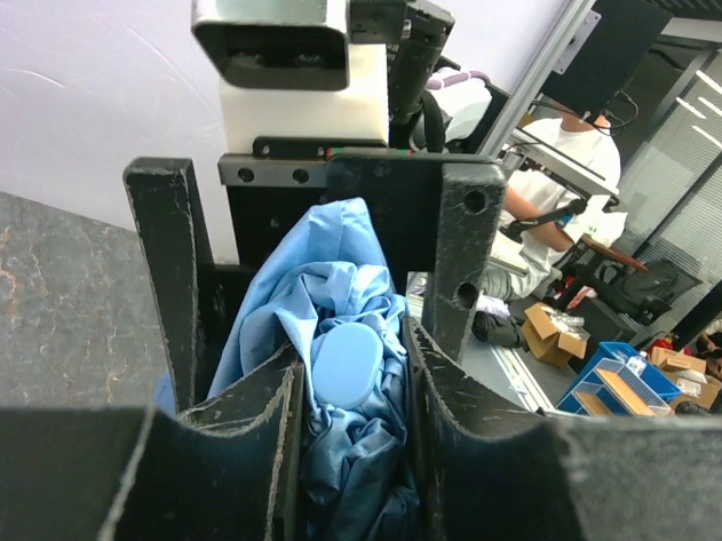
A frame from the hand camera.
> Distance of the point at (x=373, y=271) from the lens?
132 millimetres
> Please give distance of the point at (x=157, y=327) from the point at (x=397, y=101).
452 millimetres
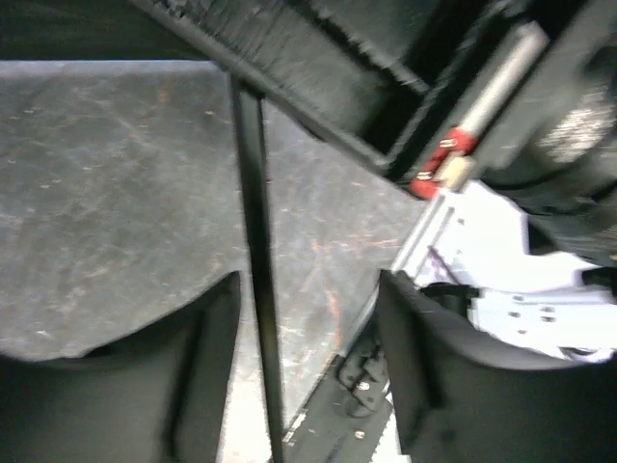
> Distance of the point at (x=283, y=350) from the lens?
430 millimetres
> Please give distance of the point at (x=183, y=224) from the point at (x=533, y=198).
350 millimetres
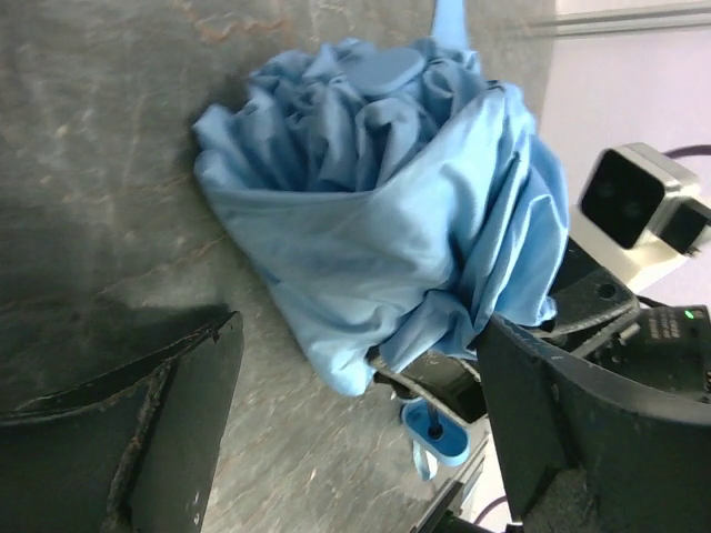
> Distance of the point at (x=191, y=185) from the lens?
127 millimetres
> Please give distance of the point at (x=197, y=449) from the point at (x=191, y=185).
73 millimetres
